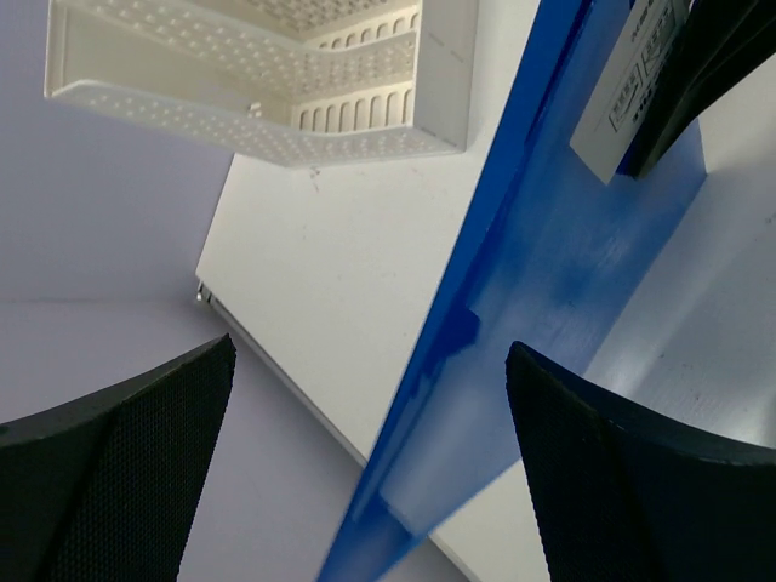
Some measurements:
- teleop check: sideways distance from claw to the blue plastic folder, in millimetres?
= right 68
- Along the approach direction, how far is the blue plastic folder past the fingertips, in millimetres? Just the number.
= 44
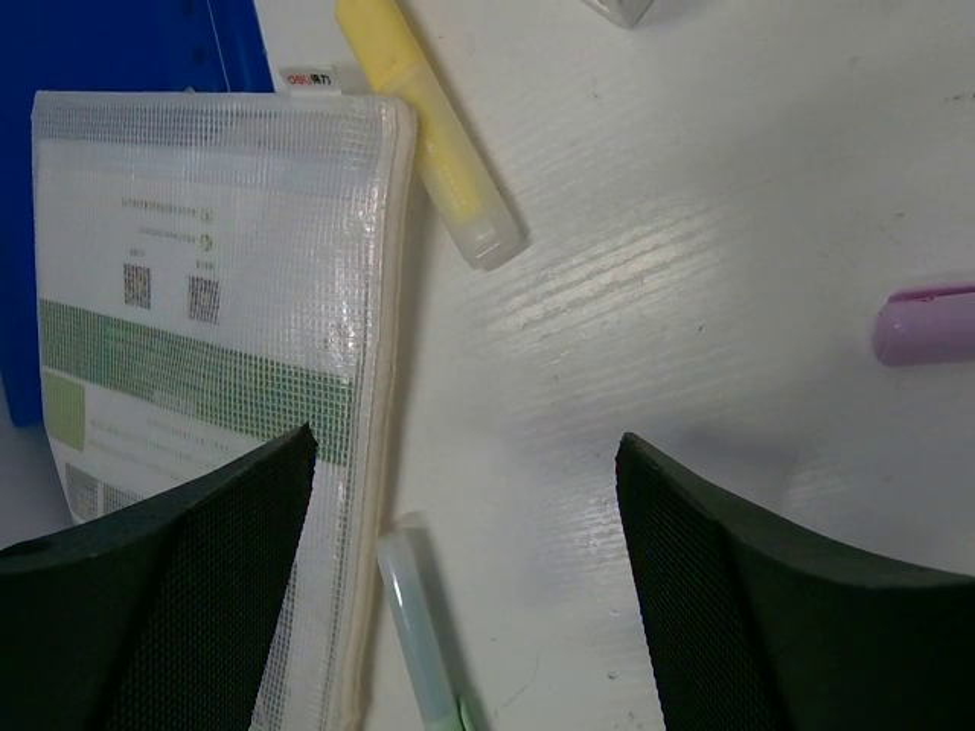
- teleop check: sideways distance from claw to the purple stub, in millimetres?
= right 126
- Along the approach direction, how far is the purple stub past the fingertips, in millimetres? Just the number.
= 32
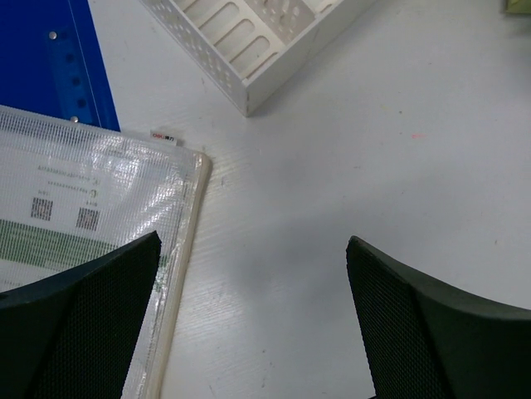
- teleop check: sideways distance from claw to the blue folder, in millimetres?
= left 207
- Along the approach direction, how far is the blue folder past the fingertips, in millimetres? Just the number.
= 219
